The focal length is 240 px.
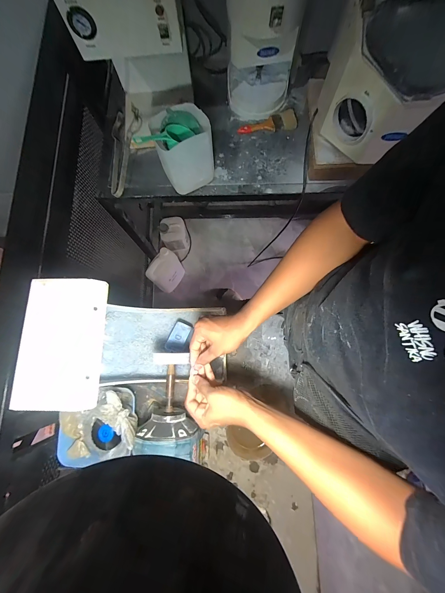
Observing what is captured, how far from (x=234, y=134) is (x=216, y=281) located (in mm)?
767

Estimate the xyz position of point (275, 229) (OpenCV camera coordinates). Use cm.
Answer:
(33.7, -42.3, 151.1)

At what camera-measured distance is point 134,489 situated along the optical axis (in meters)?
0.11

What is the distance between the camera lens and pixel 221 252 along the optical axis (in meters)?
1.51

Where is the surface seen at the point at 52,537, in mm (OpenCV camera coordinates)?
(-63, 89, 89)

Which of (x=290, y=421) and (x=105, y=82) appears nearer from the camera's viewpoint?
(x=290, y=421)

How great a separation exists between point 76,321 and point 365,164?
0.83 metres

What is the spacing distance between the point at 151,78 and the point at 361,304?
3.094 feet

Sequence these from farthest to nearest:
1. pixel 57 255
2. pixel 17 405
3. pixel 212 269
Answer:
pixel 212 269
pixel 57 255
pixel 17 405

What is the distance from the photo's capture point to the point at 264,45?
2.104 feet

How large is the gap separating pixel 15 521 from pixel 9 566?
16 millimetres

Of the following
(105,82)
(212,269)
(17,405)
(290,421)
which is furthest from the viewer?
(212,269)

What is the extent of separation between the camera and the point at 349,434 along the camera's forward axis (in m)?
0.38

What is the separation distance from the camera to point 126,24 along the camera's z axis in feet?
1.71

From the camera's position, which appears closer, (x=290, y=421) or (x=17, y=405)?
(x=17, y=405)

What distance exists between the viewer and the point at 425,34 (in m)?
0.49

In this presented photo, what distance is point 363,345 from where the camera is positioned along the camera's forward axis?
295 millimetres

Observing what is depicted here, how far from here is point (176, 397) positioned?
0.64m

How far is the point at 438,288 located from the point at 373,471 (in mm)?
268

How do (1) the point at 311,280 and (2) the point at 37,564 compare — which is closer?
(2) the point at 37,564

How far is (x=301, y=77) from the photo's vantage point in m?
0.84

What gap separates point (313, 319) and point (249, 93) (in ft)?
2.74

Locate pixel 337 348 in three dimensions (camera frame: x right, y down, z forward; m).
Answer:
(0.158, 0.071, 0.328)
